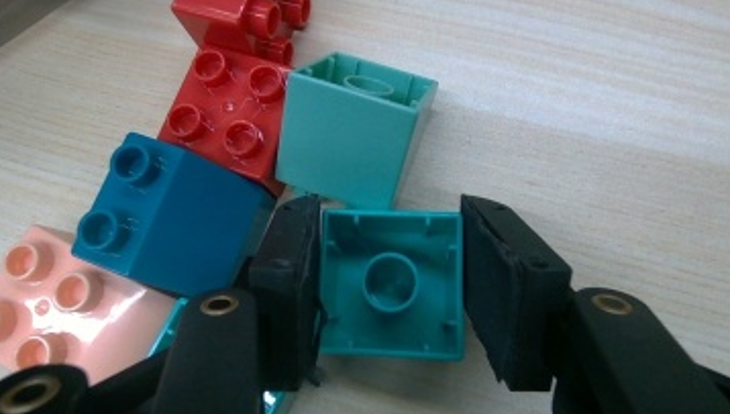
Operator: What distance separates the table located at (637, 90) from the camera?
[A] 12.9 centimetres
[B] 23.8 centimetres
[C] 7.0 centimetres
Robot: A
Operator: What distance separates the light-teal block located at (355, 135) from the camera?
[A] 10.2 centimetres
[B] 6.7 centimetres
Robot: A
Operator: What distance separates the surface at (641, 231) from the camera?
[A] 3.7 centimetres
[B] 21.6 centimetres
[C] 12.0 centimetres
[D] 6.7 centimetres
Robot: C
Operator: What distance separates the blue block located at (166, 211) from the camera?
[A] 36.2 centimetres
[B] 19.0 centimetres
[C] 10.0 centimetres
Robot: C
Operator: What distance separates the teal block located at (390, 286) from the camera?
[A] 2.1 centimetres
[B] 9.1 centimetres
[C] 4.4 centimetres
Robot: B
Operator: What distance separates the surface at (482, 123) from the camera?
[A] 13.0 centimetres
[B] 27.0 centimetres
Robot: A
